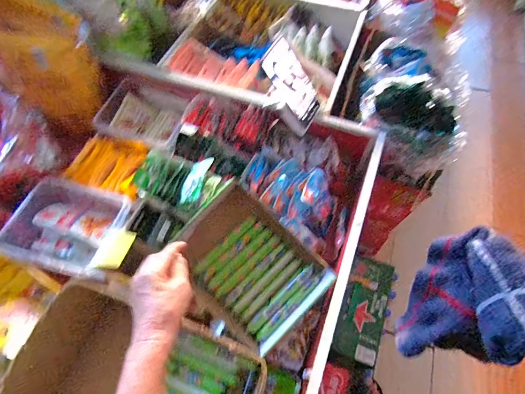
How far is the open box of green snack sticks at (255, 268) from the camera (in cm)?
56.2
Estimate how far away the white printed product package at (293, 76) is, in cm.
62.7
